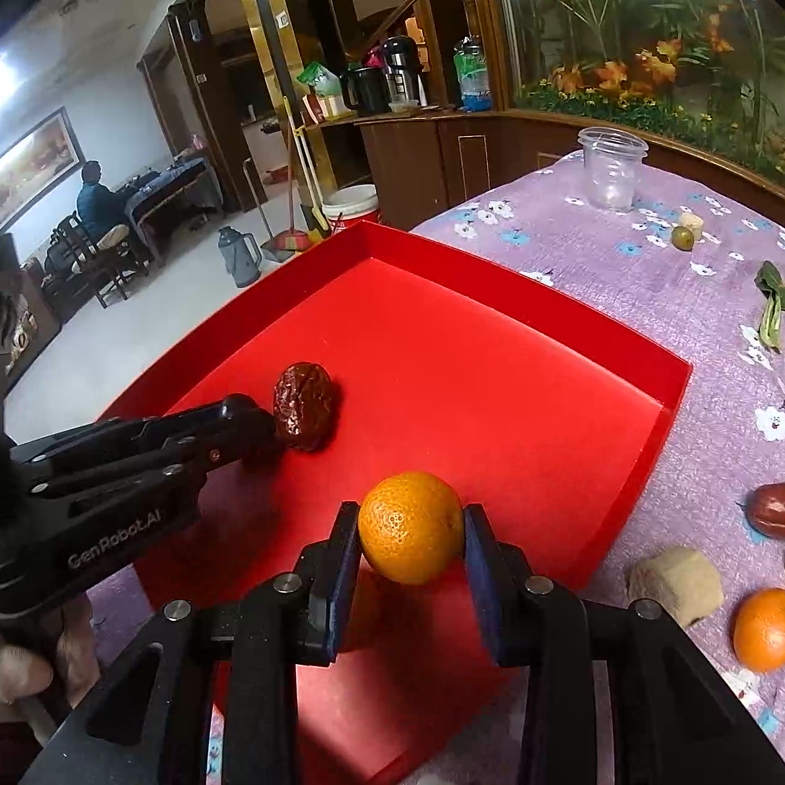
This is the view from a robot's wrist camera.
<question>I'm about to grab the orange. How wide is it? Use a full sentence.</question>
<answer>The breadth of the orange is about 0.031 metres.</answer>
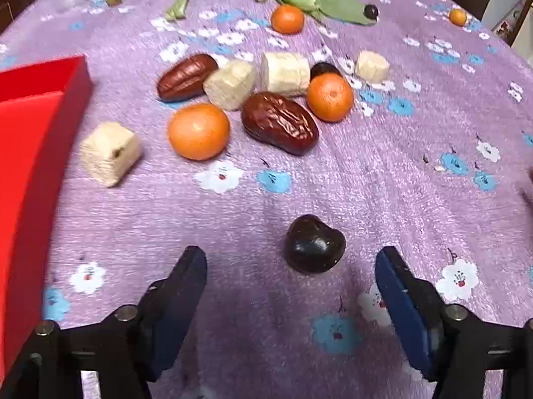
<question>I'm about to grab the dark plum. How wide is it? Use a full sentence.</question>
<answer>The breadth of the dark plum is about 0.027 metres.</answer>
